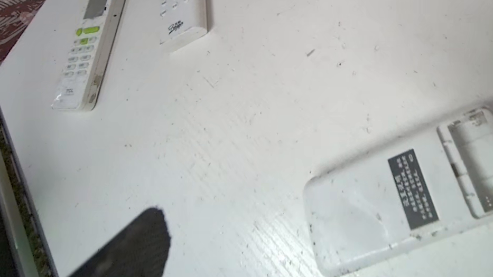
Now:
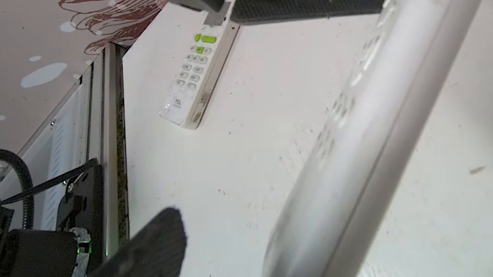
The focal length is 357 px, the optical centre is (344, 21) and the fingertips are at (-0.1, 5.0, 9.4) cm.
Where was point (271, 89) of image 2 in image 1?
[159, 54]
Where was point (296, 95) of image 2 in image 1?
[181, 51]
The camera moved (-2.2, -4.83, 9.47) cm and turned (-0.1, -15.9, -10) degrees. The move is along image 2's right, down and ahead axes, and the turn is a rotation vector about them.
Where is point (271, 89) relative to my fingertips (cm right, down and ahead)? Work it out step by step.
In image 1: (159, 54)
Lens distortion: small
Without the rotation = (159, 54) rotated by (0.1, 15.9, 10) degrees = (269, 29)
Shift in y = 29 - 89 = -60 px
Pixels from centre = 29 - 21 = 8 px
Depth = (focal length × move down - pixels from centre × move ahead) / shift = (357 × (-4.83) - 8 × 9.47) / (-60) = (-1724.31 - 75.76) / (-60) = -1800.07 / (-60) = 30.0 cm
Right of the camera ≈ -6.1 cm
Down from the camera ≈ 5.4 cm
Offset = (right, down, depth) - fingertips = (-6.1, 5.4, 30.0) - (-0.1, 5.0, 9.4) = (-6.0, 0.4, 20.6) cm
Would closing now pinch that exact spot? no
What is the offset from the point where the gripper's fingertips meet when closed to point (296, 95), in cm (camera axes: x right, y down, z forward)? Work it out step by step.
In image 1: (181, 51)
Lens distortion: small
Without the rotation = (181, 51) rotated by (0.1, 15.9, 10) degrees = (287, 30)
Shift in y = 30 - 95 = -65 px
Pixels from centre = 30 - 21 = 9 px
Depth = (focal length × move down - pixels from centre × move ahead) / shift = (357 × (-4.83) - 9 × 9.47) / (-65) = (-1724.31 - 85.23) / (-65) = -1809.54 / (-65) = 27.8 cm
Right of the camera ≈ -3.8 cm
Down from the camera ≈ 5.5 cm
Offset = (right, down, depth) - fingertips = (-3.8, 5.5, 27.8) - (-0.1, 5.0, 9.4) = (-3.7, 0.5, 18.4) cm
Would closing now pinch that exact spot? no
